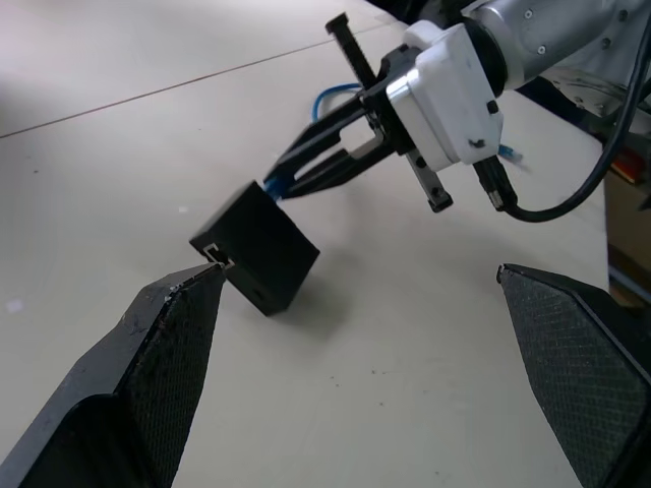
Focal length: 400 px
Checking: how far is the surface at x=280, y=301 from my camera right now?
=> The surface at x=280, y=301 is at a depth of 8.1 in.
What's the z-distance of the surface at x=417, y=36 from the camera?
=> In camera coordinates, the surface at x=417, y=36 has a depth of 8.2 in.
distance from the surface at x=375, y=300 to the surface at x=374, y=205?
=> From the surface at x=375, y=300 to the surface at x=374, y=205 it is 3.5 in.
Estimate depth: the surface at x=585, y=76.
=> In this image, the depth of the surface at x=585, y=76 is roughly 9.2 in.
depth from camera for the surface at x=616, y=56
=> The camera is separated from the surface at x=616, y=56 by 8.7 in.
